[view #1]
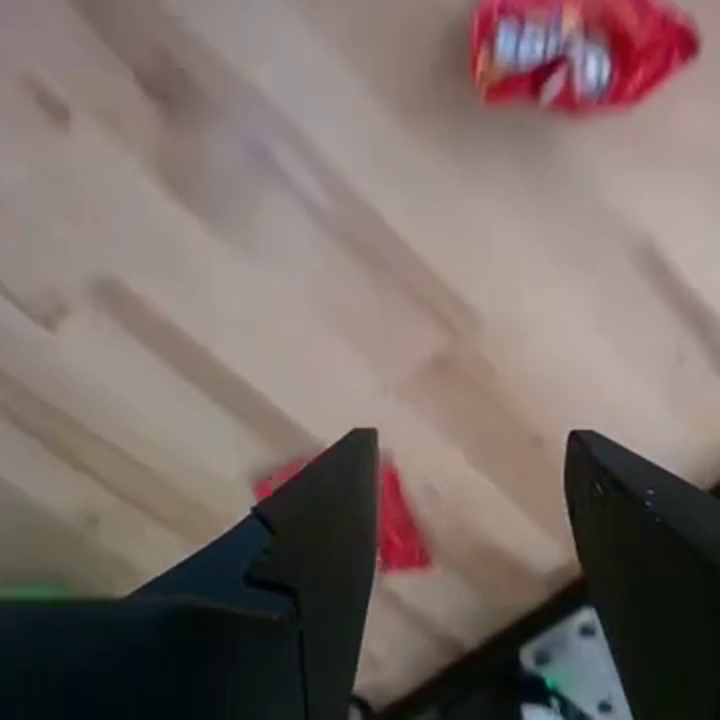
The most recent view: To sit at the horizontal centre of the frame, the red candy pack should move left.
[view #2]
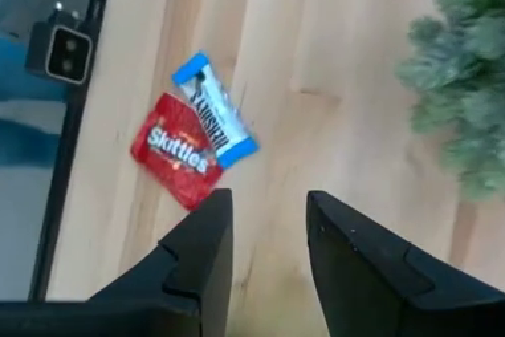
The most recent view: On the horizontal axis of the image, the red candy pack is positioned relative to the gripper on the left.
